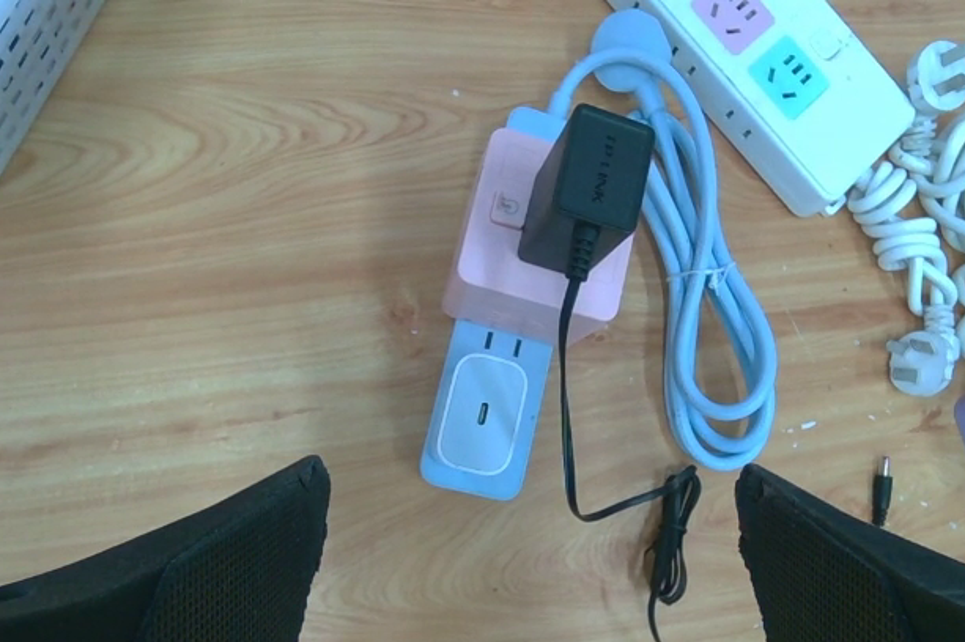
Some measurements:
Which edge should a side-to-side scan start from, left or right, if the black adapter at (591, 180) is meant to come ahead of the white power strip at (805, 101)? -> left
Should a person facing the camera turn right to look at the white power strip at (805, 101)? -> no
